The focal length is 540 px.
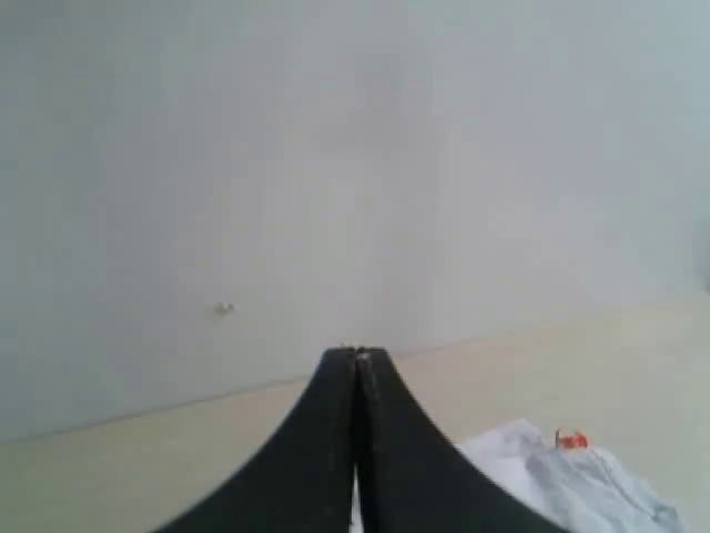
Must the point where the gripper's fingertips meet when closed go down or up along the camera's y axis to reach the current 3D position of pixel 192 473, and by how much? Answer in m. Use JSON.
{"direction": "down", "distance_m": 0.215}

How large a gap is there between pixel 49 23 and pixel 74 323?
0.299 meters

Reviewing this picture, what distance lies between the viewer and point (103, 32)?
18.42 inches

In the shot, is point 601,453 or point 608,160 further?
point 608,160

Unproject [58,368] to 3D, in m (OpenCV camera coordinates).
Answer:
(-0.319, 0.136, 0.598)

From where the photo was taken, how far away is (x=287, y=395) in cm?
70.9

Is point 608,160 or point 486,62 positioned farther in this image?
point 608,160

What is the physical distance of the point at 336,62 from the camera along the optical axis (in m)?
0.554

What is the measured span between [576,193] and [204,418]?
1.892 feet

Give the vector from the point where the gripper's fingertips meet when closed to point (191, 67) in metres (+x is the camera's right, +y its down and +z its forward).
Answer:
(-0.151, -0.193, 0.387)

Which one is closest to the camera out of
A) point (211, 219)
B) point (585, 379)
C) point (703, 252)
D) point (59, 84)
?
point (59, 84)

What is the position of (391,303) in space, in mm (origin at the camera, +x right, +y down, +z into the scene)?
(51, 83, 734)

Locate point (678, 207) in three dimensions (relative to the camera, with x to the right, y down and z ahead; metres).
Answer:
(0.511, -0.055, 0.866)

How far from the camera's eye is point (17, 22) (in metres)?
0.442

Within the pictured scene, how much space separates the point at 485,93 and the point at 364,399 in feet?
1.962

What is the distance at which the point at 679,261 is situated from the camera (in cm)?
93.3

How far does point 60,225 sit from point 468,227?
0.476 metres

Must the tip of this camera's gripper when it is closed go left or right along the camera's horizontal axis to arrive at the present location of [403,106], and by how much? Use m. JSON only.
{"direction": "right", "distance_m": 0.054}

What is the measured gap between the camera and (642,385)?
0.747m

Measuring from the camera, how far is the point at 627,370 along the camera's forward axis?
77.8cm

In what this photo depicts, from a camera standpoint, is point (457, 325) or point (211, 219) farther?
point (457, 325)

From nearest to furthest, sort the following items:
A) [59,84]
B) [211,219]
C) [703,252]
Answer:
1. [59,84]
2. [211,219]
3. [703,252]

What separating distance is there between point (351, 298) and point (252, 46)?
33.1 cm

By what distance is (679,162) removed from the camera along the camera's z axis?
0.819 metres

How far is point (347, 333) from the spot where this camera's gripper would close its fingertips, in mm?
616

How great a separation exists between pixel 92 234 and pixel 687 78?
2.512ft

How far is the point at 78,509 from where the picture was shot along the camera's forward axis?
0.545m
